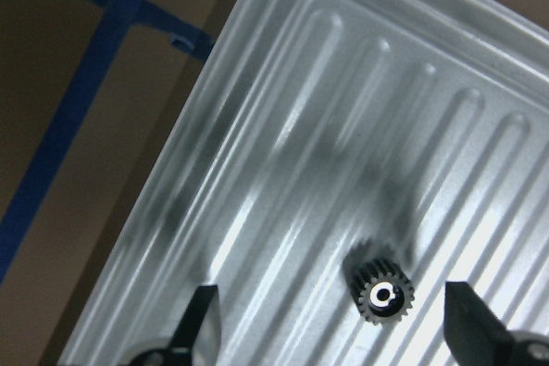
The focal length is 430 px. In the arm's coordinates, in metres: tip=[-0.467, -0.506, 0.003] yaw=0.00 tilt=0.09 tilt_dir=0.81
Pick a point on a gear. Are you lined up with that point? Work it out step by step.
Gear: pixel (381, 287)
Spot straight below the gripper: (328, 295)
Gap right in the image ≈ 0.018 m
Gap up in the image ≈ 0.006 m
Image right, in the arm's axes = (cos(yaw), sin(yaw)) = (cos(0.00), sin(0.00)) = (1.000, 0.000)
Image up, in the arm's axes = (-sin(yaw), cos(yaw)) = (0.000, 1.000)
Move = gap right × image right + gap up × image up = 0.018 × (1.000, 0.000) + 0.006 × (0.000, 1.000) = (0.018, 0.006) m
New position = tip + move = (-0.467, -0.506) + (0.018, 0.006) = (-0.449, -0.500) m
Distance to move = √(0.018² + 0.006²) = 0.019 m
Lined up (within 0.02 m)? 0.019 < 0.02, so yes
